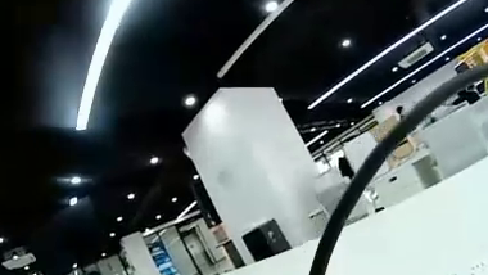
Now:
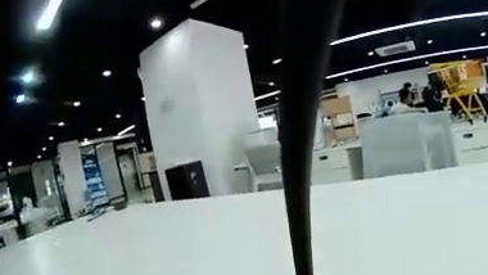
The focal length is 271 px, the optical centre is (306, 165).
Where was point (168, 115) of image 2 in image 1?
[228, 183]
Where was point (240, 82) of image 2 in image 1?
[288, 133]
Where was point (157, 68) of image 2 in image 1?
[203, 143]
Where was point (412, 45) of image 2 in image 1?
[430, 46]
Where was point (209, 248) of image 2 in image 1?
[351, 272]
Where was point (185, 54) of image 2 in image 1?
[227, 123]
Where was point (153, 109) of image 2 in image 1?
[211, 182]
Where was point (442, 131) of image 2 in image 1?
out of view
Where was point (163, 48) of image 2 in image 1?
[203, 122]
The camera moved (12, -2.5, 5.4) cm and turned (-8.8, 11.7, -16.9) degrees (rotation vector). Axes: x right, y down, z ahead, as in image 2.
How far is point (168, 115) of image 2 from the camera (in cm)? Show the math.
Match in image 1: (228, 183)
Lens distortion: too large to triangulate
Depth ≈ 288.4 cm
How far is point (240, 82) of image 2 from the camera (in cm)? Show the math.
Match in image 1: (288, 133)
Lens distortion: small
With the camera's turn undone = (288, 133) rotated by (8.8, -11.7, 16.9) degrees = (247, 76)
Disparity in x = 247 − 240 = 7 px, too small to triangulate
Depth ≈ 331.9 cm
